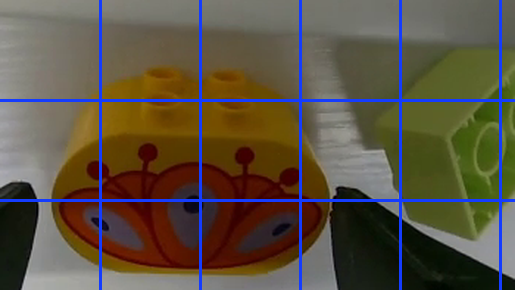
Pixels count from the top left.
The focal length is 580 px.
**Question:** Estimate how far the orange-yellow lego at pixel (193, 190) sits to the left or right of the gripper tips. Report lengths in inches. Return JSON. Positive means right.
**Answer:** {"right_in": 0.2}

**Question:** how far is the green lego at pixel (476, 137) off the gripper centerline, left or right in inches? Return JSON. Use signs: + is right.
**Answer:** {"right_in": 2.7}

